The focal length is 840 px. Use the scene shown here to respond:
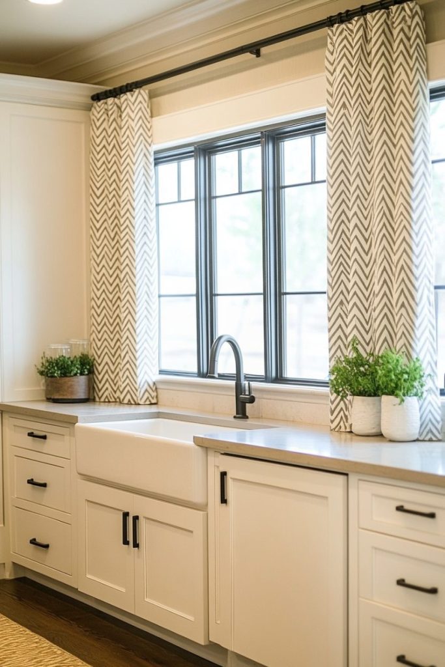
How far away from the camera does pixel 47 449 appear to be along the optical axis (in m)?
3.97

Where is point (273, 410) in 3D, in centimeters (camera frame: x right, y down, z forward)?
(22, 33, 365)

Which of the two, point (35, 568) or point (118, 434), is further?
point (35, 568)

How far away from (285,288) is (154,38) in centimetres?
148

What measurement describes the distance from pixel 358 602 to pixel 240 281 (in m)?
1.86

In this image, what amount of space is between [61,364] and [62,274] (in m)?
0.52

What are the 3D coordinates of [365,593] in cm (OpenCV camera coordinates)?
(42, 77, 246)

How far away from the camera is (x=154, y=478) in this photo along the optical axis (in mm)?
3215

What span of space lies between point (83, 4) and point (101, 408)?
1.91 meters

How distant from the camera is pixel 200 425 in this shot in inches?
150

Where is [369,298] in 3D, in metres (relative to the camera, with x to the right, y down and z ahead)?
(0.56, -0.13, 3.17)

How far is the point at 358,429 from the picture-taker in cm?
305

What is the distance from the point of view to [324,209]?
357 cm

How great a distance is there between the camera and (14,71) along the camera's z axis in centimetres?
485

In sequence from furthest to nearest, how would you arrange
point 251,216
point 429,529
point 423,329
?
point 251,216 → point 423,329 → point 429,529

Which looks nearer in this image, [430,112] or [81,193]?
[430,112]

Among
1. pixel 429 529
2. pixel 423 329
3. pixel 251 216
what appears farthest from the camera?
pixel 251 216

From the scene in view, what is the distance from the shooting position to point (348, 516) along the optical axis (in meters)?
2.52

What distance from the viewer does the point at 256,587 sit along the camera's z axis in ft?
9.25

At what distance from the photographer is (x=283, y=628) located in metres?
2.72

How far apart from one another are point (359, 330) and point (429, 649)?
1.25 metres

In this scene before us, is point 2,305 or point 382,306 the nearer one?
point 382,306

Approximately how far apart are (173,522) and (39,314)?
1.74m
